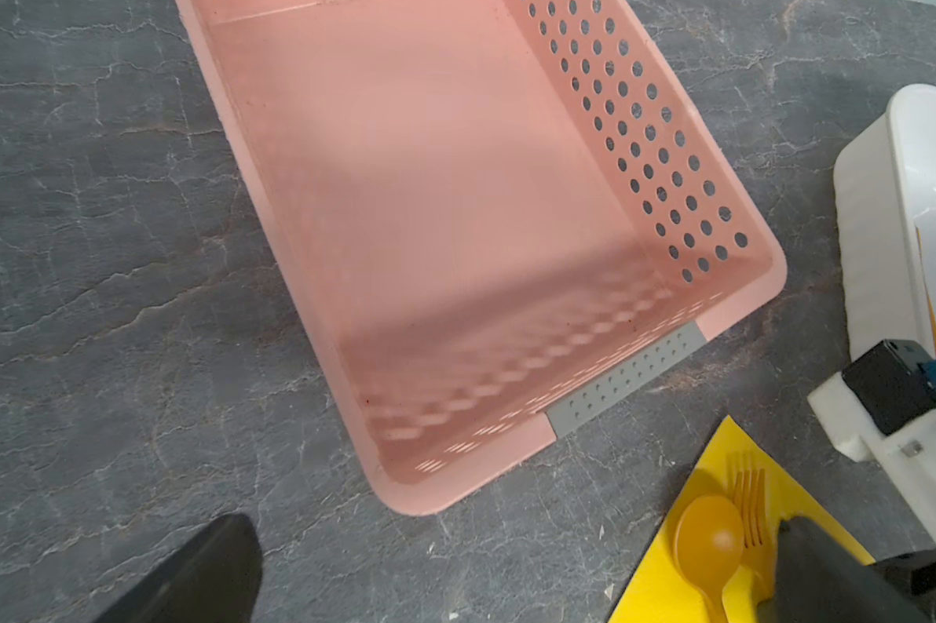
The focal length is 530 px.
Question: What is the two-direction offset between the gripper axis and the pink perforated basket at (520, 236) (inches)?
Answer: Right: 0.3 inches / down: 1.8 inches.

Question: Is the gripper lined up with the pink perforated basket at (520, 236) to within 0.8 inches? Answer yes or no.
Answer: No.

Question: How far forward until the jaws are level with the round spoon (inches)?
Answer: 4.6 inches.

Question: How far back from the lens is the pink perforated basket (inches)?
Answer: 12.3 inches.

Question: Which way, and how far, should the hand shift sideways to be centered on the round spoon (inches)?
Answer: Right: 4.0 inches.

